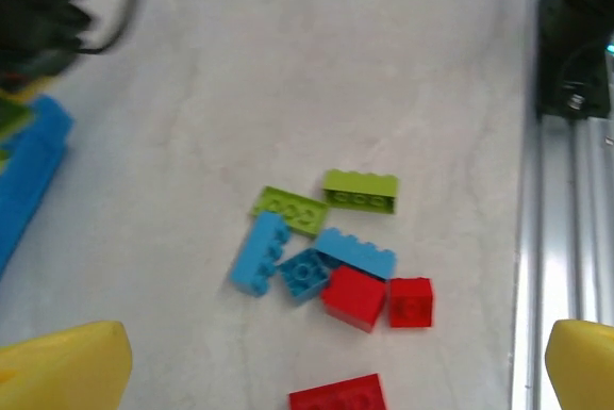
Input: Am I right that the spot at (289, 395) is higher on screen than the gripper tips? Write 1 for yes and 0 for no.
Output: 0.
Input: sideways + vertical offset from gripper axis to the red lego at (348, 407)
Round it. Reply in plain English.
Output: To center the red lego at (348, 407) on the tool axis, the gripper moves 0.01 metres to the right and 0.18 metres down.
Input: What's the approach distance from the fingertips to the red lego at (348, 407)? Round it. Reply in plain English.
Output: Moving straight along its axis, the tool tip reaches the level of the red lego at (348, 407) after 0.11 metres.
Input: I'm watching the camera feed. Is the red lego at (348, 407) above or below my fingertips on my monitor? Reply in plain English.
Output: The red lego at (348, 407) appears below the fingertips in the picture.
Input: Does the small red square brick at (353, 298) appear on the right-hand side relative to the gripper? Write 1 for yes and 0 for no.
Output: 1
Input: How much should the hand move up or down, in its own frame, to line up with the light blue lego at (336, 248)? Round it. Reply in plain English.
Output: For the arm to point straight at the light blue lego at (336, 248), its up/down shift in the gripper's frame is 0.12 metres down.
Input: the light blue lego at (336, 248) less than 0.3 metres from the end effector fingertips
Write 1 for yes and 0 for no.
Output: 1
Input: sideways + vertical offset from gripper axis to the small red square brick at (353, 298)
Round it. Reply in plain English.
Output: Aligning the claw with the small red square brick at (353, 298) in the gripper's own frame takes 0.01 metres to the right and 0.14 metres down.
